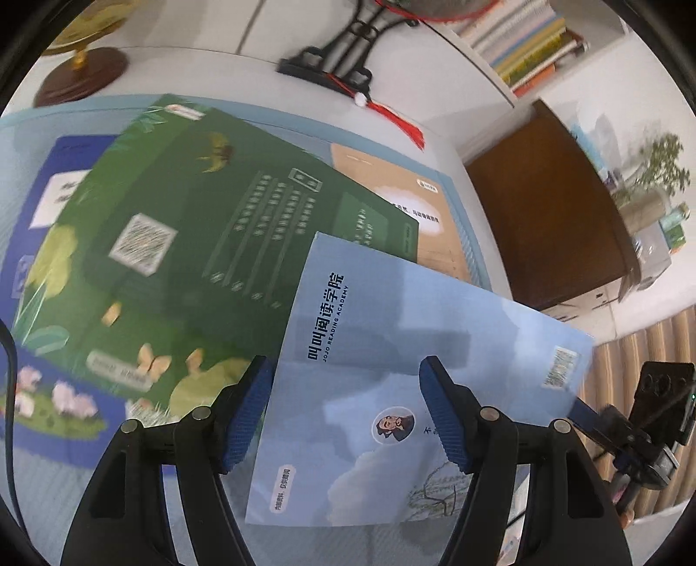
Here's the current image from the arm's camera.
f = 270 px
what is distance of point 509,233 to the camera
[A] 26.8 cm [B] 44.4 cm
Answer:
[B] 44.4 cm
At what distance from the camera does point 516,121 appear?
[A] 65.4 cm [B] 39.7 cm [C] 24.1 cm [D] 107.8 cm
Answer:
[B] 39.7 cm
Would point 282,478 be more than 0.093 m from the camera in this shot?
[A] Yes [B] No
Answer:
[A] Yes
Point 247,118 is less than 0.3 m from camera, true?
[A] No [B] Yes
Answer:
[B] Yes
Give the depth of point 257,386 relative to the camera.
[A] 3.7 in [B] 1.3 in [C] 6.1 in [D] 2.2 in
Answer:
[A] 3.7 in
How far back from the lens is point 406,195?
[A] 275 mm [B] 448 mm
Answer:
[A] 275 mm
